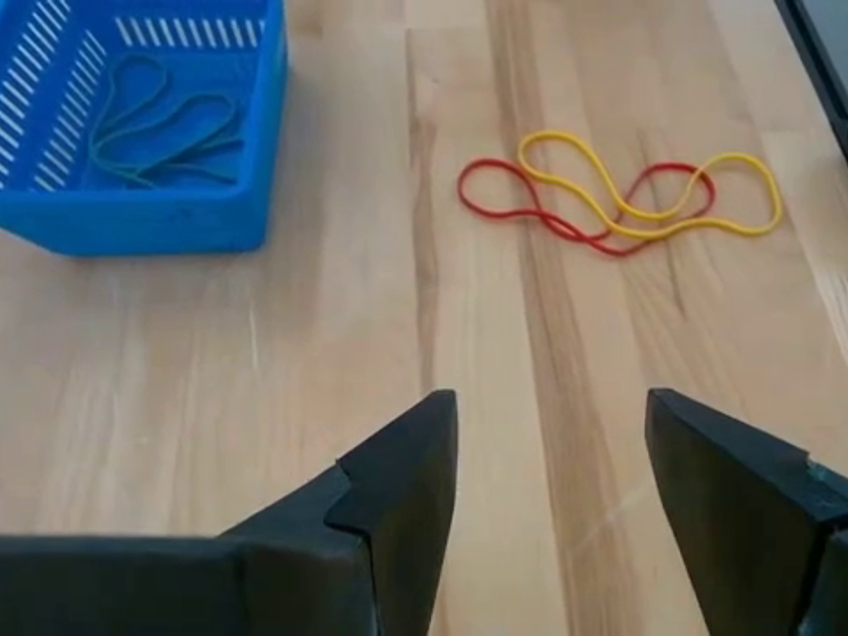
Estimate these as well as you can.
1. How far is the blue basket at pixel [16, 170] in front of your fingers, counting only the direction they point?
0.141 m
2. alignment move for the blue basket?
Left by 0.207 m, then up by 0.035 m
